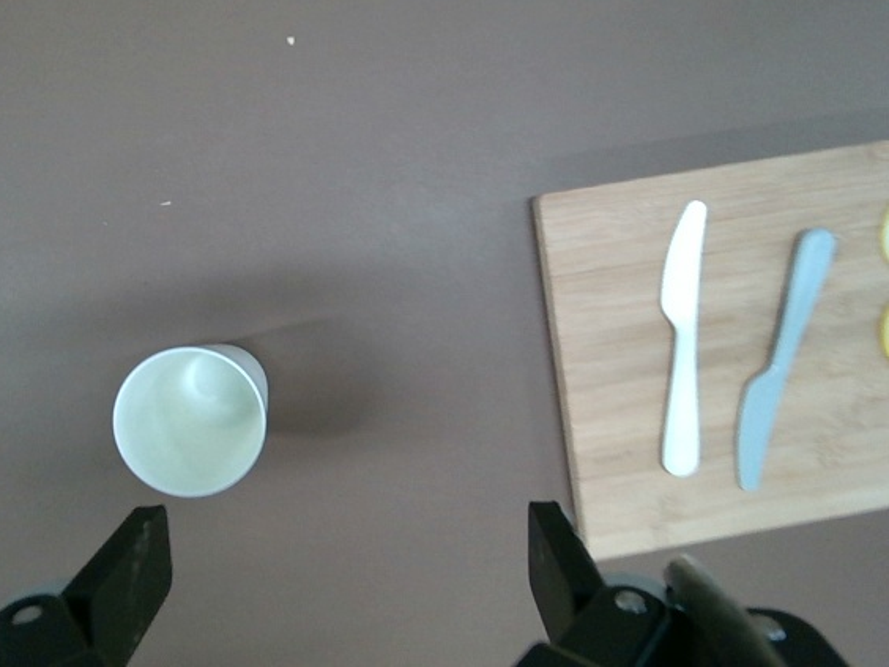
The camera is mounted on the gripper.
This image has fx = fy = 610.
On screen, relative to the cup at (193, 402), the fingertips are lower.
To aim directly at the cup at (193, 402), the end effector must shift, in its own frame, down.
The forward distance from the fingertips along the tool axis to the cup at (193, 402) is 8.6 inches.
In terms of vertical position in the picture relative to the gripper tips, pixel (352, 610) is further down.
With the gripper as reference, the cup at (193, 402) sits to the left.
